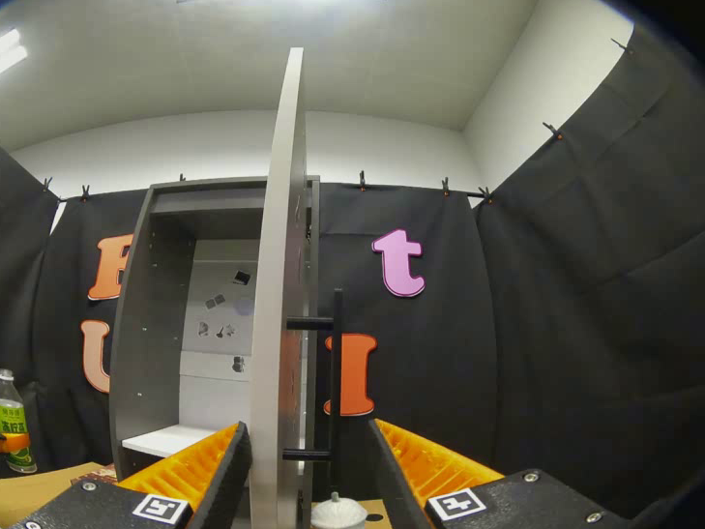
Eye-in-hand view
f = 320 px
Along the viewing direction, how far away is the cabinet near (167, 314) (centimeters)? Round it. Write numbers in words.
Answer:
Thirty-five centimetres
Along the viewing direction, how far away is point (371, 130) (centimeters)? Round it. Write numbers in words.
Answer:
One hundred seventy-four centimetres
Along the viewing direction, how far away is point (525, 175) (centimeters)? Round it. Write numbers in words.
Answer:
Sixty-six centimetres
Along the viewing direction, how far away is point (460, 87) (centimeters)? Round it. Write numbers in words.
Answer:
One hundred fifty-four centimetres
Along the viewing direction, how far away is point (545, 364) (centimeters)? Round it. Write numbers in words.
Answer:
Fifty-one centimetres
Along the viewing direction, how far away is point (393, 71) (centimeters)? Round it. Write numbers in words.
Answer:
One hundred forty-seven centimetres
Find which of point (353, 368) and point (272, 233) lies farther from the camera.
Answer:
Point (353, 368)
